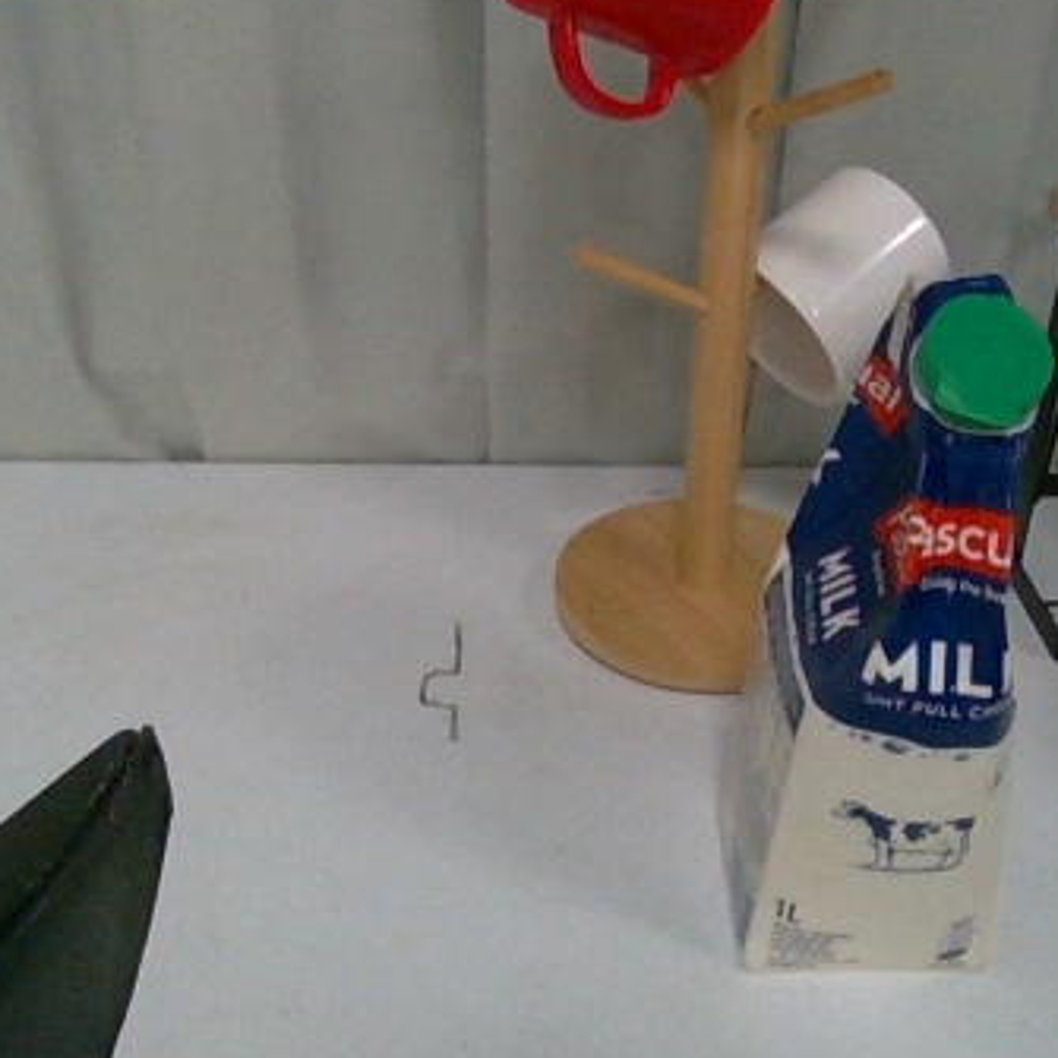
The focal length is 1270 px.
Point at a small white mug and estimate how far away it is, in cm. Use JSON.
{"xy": [841, 254], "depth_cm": 45.9}
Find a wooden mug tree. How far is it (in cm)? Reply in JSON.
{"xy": [658, 582], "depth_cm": 52.8}
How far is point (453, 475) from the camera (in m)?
0.636
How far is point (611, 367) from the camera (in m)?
0.591
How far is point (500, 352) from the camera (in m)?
0.581
